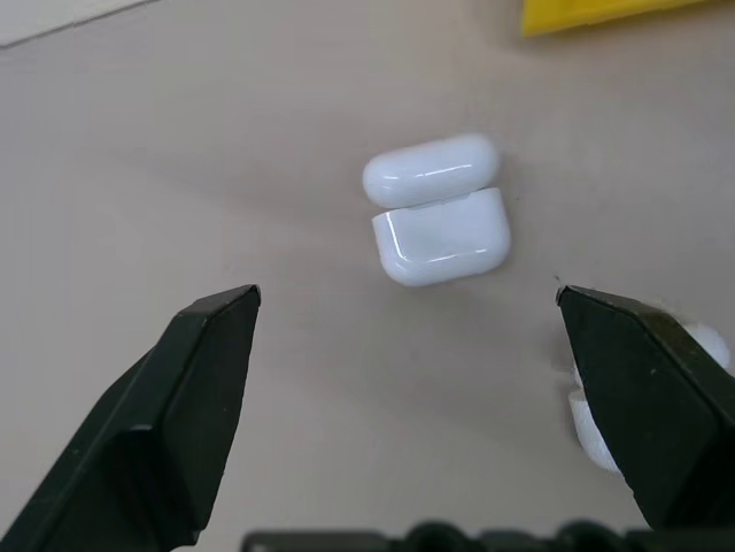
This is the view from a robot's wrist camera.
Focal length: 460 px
Is distance camera to the spot at column 396, row 209 smaller than 24 cm?
A. Yes
B. No
Answer: A
How big is the depth gap between the spot at column 13, row 39 and the spot at column 627, row 351?
A. 6.1 cm
B. 1.5 cm
C. 3.0 cm
D. 12.4 cm
Answer: D
Looking at this photo, what's the depth of the spot at column 387, row 231?
A. 8.3 cm
B. 16.0 cm
C. 4.3 cm
Answer: B
Can you tell how far the spot at column 685, row 346 is from the camera?
A. 45.7 cm
B. 13.1 cm
C. 24.4 cm
D. 7.0 cm
Answer: D
Please tell me the depth of the spot at column 674, row 392 as seen from the camera.
A. 3.7 cm
B. 1.2 cm
C. 6.6 cm
D. 2.1 cm
Answer: C
Depth of the spot at column 224, row 320 from the viewer?
A. 13.2 cm
B. 2.8 cm
C. 4.7 cm
D. 7.9 cm
Answer: D
how far between the spot at column 387, row 231 and the spot at column 224, row 320
A. 9.0 cm
B. 17.2 cm
C. 32.8 cm
D. 4.7 cm
Answer: A
